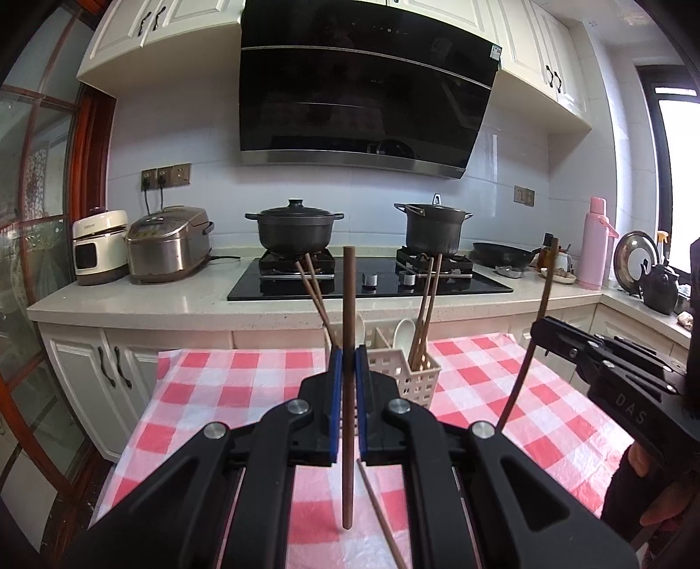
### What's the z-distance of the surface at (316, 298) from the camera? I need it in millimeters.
It's 351 mm away.

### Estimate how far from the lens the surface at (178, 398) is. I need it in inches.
About 14.7 in from the camera.

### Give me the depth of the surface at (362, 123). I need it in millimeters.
The camera is 831 mm from the surface at (362, 123).

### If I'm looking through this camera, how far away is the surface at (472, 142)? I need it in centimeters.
It's 90.7 cm away.

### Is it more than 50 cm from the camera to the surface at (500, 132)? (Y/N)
Y.

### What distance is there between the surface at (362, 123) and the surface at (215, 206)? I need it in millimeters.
Roughly 658 mm.

